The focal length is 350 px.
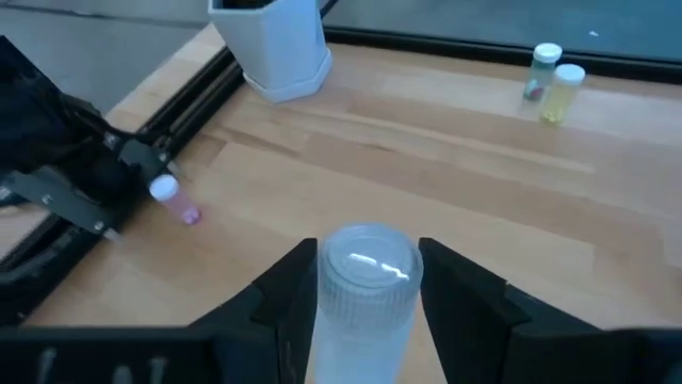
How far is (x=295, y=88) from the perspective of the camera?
48.5cm

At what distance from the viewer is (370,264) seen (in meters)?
0.10

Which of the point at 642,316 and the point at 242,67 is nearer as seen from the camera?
the point at 642,316

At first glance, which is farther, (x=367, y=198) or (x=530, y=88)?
(x=530, y=88)

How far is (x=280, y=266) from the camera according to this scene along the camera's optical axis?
80 millimetres

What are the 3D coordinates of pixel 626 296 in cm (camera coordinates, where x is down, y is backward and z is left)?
(8.3, -27.4, -22.9)

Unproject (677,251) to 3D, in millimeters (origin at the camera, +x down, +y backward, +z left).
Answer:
(50, -287, -282)

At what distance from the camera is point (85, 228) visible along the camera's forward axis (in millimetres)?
385

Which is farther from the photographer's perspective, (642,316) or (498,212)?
(498,212)

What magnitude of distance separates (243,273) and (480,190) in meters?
0.26

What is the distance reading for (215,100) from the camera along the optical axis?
1.682 feet

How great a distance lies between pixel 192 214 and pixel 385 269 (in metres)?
0.34

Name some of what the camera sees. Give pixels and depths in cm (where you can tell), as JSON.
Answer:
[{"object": "pink bottle", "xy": [174, 200], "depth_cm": 36.1}, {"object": "cap", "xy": [367, 266], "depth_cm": 9.9}, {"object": "clear-grey bottle", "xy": [367, 293]}]

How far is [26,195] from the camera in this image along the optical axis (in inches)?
16.39

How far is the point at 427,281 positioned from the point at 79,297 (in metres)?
0.42

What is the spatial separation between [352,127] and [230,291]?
0.24 meters

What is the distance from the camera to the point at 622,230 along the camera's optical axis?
1.001 feet

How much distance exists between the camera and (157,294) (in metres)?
0.35
